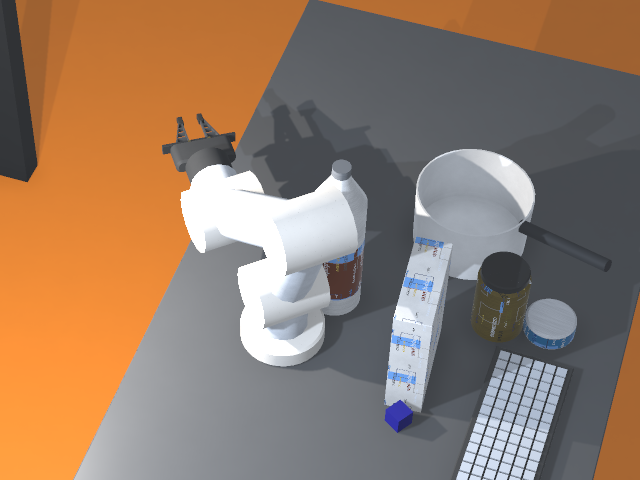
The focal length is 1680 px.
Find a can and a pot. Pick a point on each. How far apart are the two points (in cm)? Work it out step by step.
Can: at (550, 323), depth ≈ 273.2 cm
Pot: at (483, 208), depth ≈ 293.6 cm
Difference across the image ≈ 21.1 cm
Depth difference = 293.6 - 273.2 = 20.4 cm
Distance = √(difference across the image² + depth difference²) = √(21.1² + 20.4²) = 29.3 cm
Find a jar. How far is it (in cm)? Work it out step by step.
Pixel: (501, 296)
Opposite edges: (475, 292), (527, 301)
Span in pixels = √((527 - 475)² + (301 - 292)²) = 53 px
True span ≈ 8.3 cm
Depth = focal length · true span / span in pixels = 1680 · 8.3 / 53 = 263.1 cm
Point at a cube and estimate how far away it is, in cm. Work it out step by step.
Pixel: (398, 416)
Opposite edges: (390, 425), (407, 407)
Span in pixels = √((407 - 390)² + (425 - 407)²) = 25 px
True span ≈ 3.9 cm
Depth = focal length · true span / span in pixels = 1680 · 3.9 / 25 = 262.1 cm
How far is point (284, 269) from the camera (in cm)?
241.5
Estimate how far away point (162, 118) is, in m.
3.950
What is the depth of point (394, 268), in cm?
284.4
